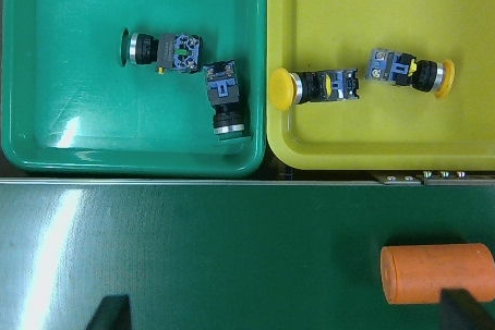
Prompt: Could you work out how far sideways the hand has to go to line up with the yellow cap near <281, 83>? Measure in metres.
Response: 0.02 m right.

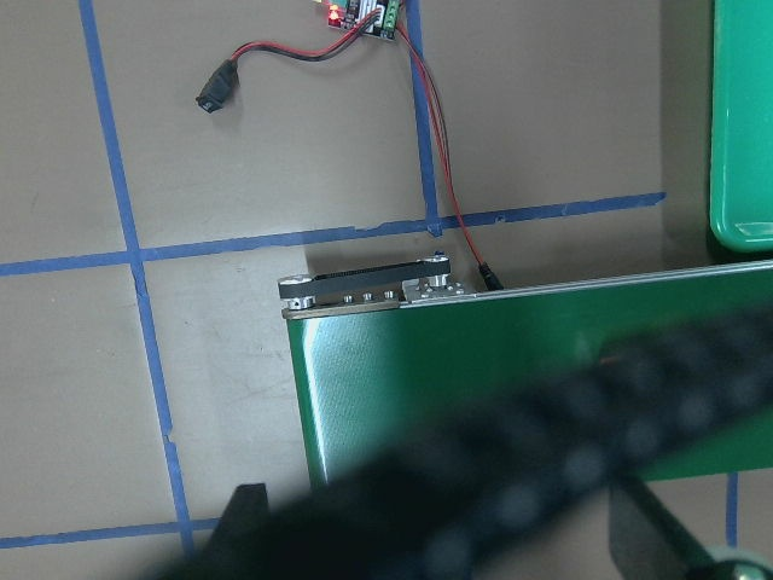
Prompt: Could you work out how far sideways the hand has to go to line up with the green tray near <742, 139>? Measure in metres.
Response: 0.26 m right.

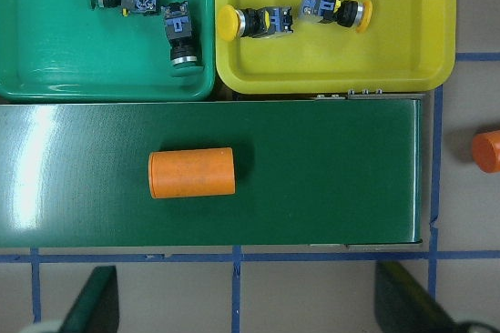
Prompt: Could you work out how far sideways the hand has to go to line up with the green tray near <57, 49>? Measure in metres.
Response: 0.19 m left.

